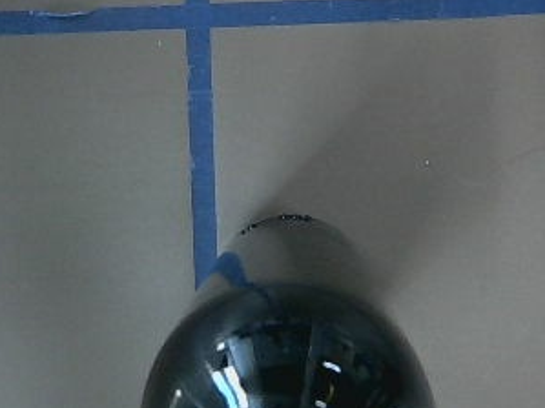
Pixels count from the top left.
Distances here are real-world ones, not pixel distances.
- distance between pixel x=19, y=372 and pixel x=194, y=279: 9cm.
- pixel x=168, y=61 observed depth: 35cm.
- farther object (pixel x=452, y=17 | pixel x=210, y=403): Pixel x=452, y=17.
